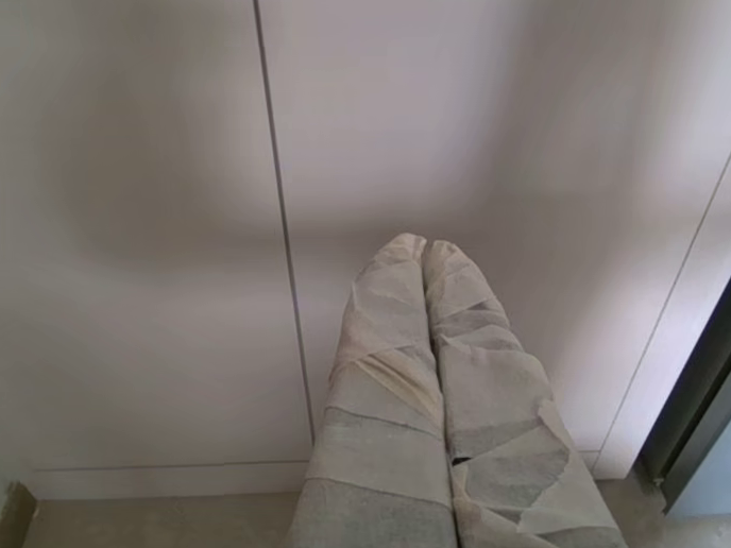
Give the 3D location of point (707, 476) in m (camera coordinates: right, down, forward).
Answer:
(0.515, 0.306, 1.034)

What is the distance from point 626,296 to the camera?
0.862m

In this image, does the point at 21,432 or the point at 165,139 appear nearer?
the point at 165,139

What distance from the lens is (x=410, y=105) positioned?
65.2 centimetres

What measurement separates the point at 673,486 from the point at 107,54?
1.016 meters

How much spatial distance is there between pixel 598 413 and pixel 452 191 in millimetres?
516

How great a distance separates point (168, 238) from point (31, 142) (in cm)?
16.5

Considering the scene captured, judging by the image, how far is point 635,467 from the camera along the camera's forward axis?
1203 mm

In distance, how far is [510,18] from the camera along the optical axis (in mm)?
595

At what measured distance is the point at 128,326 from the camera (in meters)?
0.852

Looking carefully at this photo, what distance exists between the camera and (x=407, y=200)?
0.736 metres

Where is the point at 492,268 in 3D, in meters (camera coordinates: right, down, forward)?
(0.142, -0.007, 0.787)

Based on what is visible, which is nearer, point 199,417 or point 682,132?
point 682,132

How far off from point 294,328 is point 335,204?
21.1 cm

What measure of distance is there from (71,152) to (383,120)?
0.984 feet

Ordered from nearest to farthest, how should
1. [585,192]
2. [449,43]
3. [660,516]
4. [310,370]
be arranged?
[449,43]
[585,192]
[310,370]
[660,516]

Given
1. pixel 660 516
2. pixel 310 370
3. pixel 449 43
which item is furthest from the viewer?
pixel 660 516

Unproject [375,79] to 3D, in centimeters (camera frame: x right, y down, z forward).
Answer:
(0.8, -17.6, 62.9)

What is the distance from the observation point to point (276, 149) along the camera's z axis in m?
0.678

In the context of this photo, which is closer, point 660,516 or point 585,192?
point 585,192

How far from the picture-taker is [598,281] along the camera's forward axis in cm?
84.1

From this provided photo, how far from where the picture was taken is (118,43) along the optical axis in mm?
589

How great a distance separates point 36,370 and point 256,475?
41.0cm
